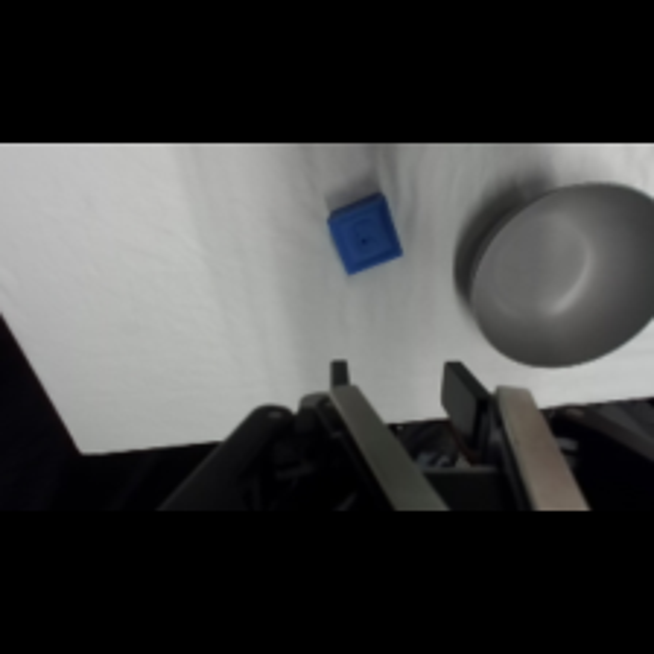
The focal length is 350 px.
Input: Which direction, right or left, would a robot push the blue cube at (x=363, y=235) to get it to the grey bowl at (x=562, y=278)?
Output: right
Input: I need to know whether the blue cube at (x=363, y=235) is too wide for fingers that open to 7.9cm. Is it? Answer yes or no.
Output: no
